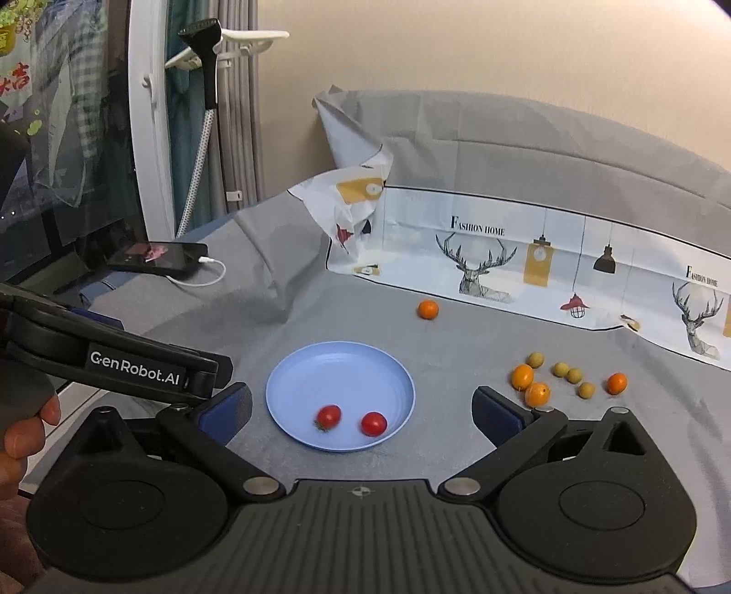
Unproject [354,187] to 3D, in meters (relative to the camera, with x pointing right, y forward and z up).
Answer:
(-0.020, 0.742, 0.268)

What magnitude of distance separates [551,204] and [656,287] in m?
0.329

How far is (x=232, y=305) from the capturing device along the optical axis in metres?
0.463

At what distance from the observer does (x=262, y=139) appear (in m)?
1.072

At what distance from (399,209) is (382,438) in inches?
21.95

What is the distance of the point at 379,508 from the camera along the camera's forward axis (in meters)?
0.052

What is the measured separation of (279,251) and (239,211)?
0.311 feet

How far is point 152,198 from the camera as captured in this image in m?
0.992

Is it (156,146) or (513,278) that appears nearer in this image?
(513,278)

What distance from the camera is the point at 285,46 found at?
0.861m

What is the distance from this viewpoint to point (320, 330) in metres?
0.586

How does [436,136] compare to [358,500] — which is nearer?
[358,500]

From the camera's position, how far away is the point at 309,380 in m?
0.470

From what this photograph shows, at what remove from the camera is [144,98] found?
800 millimetres

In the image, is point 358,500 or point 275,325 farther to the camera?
point 275,325

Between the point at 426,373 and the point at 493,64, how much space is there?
0.782 m

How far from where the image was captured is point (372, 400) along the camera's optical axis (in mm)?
444

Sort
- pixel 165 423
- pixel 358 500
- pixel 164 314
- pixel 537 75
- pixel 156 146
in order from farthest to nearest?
pixel 156 146 > pixel 537 75 > pixel 164 314 > pixel 165 423 > pixel 358 500

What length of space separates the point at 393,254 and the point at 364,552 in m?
0.793

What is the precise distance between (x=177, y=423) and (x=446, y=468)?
35.4 cm

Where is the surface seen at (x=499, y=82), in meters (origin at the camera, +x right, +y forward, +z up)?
(0.350, 0.690, 0.575)

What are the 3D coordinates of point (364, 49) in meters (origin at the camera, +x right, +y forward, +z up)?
(0.003, 0.789, 0.743)

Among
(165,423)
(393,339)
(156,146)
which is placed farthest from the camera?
(156,146)
